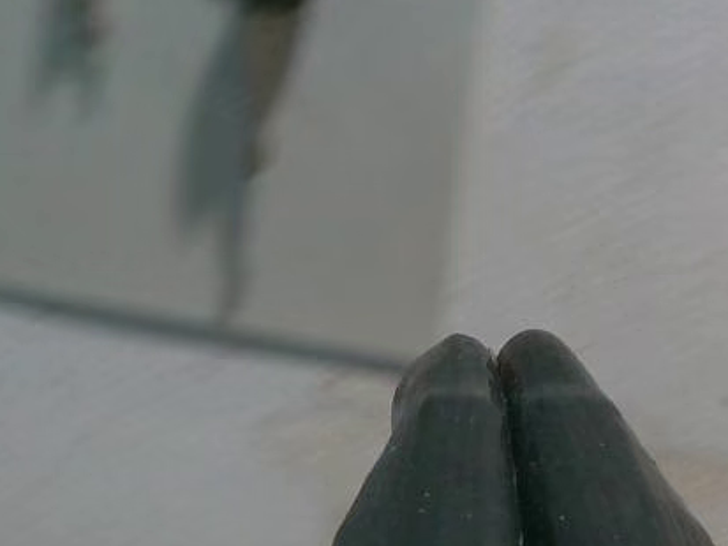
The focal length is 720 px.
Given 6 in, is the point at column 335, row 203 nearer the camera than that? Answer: no
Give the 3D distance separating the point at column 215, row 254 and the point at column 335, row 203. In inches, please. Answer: That's roughly 2.0 in.
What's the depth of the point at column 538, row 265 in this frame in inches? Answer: The point at column 538, row 265 sits about 9.0 in away.
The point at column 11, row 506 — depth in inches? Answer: Approximately 12.9 in.
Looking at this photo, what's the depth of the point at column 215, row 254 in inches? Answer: Depth: 10.2 in.
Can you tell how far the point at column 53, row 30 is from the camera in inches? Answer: 9.8 in.
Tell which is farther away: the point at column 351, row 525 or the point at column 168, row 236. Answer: The point at column 168, row 236, by depth.
